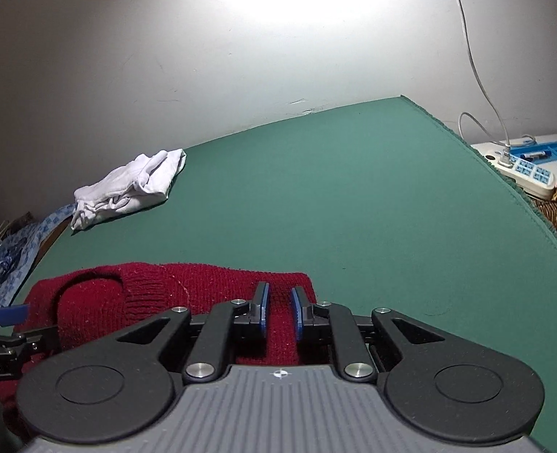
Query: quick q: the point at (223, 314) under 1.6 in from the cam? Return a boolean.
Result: false
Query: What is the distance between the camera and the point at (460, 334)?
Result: 4.8 in
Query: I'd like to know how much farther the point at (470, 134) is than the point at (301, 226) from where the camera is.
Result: 11.8 in
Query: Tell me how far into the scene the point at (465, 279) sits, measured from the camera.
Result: 5.9 in
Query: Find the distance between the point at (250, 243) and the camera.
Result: 10.1 in
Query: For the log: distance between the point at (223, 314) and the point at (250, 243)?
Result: 6.6 in
